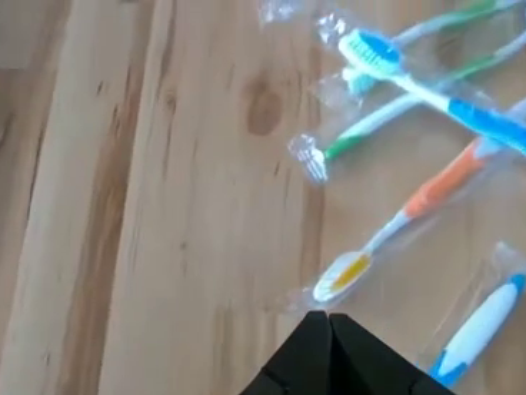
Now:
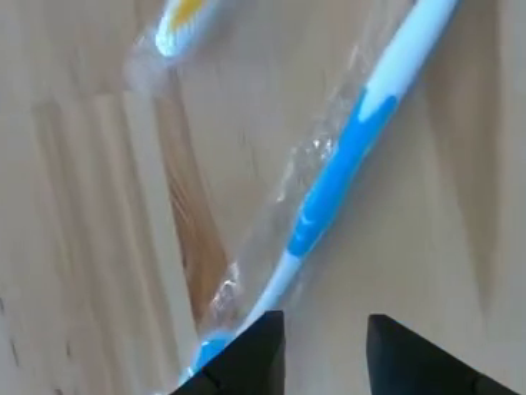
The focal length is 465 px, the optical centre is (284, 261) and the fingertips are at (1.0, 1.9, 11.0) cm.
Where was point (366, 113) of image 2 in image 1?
[445, 370]
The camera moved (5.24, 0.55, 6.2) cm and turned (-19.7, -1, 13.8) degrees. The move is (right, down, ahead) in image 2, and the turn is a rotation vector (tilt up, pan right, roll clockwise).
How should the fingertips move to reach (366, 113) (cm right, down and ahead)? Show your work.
Match in image 1: (445, 370)
Lens distortion: small
Corrected for the turn = (445, 370) rotated by (19.7, 1, -13.8) degrees = (455, 167)
Parallax in x = 455 - 366 = 89 px
Pixels from centre = 455 - 284 = 171 px
Depth = (focal length * move right - pixels from centre * move ahead) / parallax = (465 * 5.24 - 171 * 6.2) / 89 = (2436.6 - 1060.2) / 89 = 1376.4 / 89 = 15.5 cm
Right of the camera = (x - centre x) * depth / focal length = (366 - 284) * 15.5 / 465 = 2.7 cm
Down from the camera = (y - centre y) * depth / focal length = (113 - 261) * 15.5 / 465 = -4.9 cm
From the fingertips = (right, down, depth) - fingertips = (2.7, -4.9, 15.5) - (1.0, 1.9, 11.0) = (1.7, -6.8, 4.5) cm
Between the fingers? no
